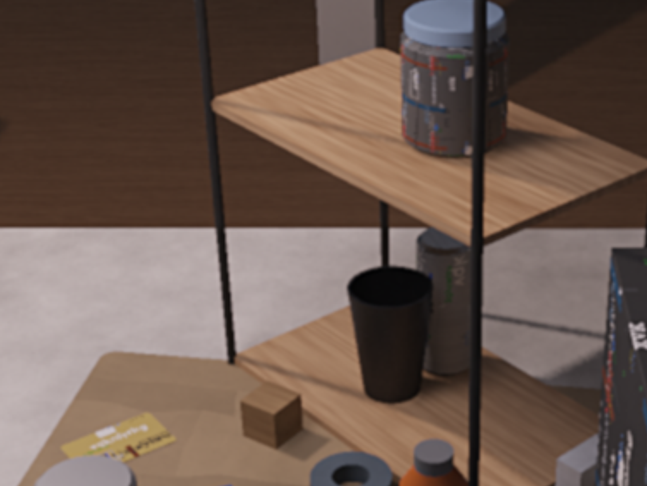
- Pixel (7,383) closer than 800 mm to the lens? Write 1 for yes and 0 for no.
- 0
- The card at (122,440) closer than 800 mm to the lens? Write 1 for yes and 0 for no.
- 0
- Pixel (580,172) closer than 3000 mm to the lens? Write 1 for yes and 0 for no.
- 1
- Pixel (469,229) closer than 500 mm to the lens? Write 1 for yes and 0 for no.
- 0
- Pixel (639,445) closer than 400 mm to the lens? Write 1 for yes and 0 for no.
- 0
